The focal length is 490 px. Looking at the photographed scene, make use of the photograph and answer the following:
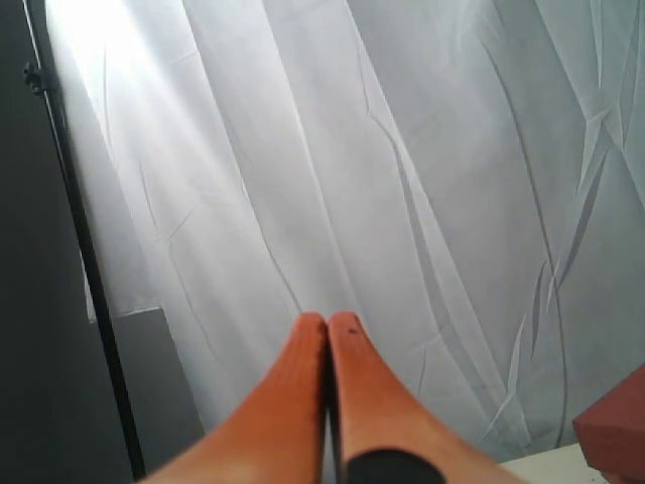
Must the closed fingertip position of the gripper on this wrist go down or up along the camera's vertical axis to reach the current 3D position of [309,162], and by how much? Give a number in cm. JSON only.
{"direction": "up", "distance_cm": 11.6}

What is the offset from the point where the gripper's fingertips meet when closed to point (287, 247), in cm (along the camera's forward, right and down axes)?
(61.3, -5.1, 0.9)

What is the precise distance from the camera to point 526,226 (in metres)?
0.71

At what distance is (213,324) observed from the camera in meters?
0.75

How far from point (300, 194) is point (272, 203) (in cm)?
4.4

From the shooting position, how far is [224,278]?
742mm

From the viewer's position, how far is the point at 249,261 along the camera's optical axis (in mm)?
737

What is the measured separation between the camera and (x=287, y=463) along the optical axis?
62mm

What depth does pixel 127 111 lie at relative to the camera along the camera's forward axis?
75.0 centimetres

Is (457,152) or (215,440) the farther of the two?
(457,152)

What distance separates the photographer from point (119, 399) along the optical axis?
2.482 ft

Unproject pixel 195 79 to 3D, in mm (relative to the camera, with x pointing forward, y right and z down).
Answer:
(743, -187, -209)

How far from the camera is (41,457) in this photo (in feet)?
2.53

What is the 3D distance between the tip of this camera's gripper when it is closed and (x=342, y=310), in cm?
61.8

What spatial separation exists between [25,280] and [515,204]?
745 mm

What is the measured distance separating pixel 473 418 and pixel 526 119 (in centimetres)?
43.6

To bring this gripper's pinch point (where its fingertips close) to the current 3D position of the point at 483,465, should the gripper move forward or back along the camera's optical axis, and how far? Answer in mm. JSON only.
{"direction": "back", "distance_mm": 58}

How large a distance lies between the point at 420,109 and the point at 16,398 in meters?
0.76

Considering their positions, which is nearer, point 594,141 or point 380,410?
point 380,410

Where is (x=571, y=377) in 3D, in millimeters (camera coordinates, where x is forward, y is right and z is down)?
(711, 356, 224)

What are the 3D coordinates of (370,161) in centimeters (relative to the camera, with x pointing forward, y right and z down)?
(72.5, 7.3, -8.5)

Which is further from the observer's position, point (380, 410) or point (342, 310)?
point (342, 310)

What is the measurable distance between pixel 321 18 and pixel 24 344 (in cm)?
66.9

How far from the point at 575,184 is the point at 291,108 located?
42.1 cm

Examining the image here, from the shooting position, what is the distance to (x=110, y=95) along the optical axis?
2.468ft
